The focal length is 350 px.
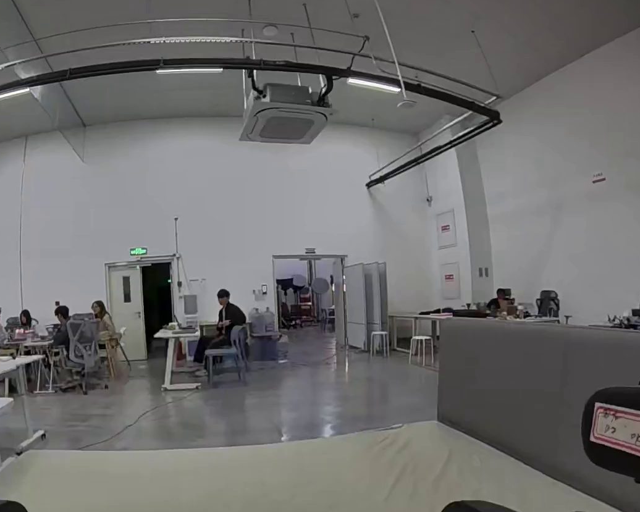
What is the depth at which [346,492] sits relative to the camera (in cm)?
94.4

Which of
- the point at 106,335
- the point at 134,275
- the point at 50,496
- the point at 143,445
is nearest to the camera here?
the point at 50,496

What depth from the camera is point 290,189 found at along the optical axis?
25.593 feet

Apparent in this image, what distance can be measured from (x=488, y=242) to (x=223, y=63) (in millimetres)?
6941

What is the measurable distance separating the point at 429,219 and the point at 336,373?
5.419 meters

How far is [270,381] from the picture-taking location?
181.14 inches

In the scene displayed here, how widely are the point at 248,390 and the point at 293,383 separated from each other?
0.661 meters

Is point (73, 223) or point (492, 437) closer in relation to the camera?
point (492, 437)

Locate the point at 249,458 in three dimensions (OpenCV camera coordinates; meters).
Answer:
(-0.245, 0.780, 1.184)

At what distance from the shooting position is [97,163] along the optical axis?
6.385 meters

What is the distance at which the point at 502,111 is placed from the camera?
7.395 m

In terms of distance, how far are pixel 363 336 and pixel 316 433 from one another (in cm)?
439.4

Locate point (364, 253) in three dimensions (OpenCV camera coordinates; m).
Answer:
(1.023, -0.074, 8.208)

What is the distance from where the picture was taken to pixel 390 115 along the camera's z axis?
318.10 inches

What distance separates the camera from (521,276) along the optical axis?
23.574 ft

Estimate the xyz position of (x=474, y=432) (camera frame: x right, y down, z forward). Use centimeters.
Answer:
(71.4, 70.9, 133.6)

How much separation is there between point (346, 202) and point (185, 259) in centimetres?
384.1

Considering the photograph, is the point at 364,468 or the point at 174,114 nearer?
the point at 364,468

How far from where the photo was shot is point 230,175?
290.15 inches

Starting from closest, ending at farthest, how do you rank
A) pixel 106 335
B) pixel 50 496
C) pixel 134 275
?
pixel 50 496
pixel 106 335
pixel 134 275

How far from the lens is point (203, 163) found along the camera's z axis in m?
7.198

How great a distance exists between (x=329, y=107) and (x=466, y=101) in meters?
2.076

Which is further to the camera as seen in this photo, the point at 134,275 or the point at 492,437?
the point at 134,275
